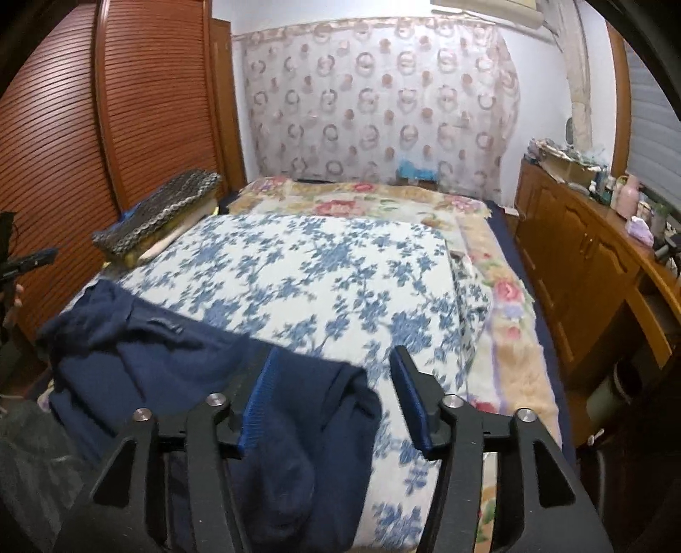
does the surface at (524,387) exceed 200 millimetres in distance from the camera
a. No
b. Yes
b. Yes
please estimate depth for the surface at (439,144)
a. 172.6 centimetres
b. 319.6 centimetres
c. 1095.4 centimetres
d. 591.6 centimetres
a. 172.6 centimetres
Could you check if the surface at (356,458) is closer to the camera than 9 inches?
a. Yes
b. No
a. Yes
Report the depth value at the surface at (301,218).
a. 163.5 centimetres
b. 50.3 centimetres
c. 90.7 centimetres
b. 50.3 centimetres
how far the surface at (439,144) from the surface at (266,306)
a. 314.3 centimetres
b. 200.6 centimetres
b. 200.6 centimetres
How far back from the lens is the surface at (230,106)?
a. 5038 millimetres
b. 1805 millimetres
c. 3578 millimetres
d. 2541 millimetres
b. 1805 millimetres
